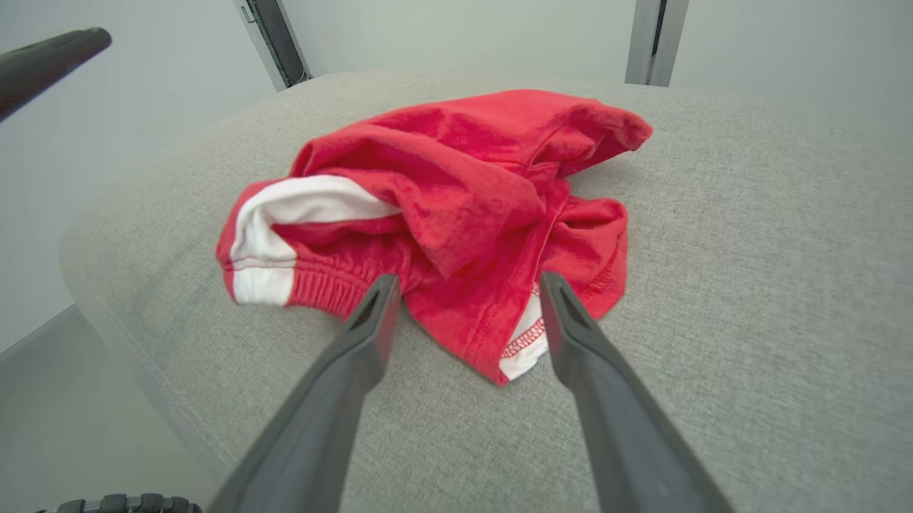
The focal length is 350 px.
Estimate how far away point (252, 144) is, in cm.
40.3
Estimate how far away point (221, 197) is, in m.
0.331
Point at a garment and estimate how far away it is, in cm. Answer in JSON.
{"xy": [423, 197], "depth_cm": 15.2}
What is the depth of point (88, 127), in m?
0.649
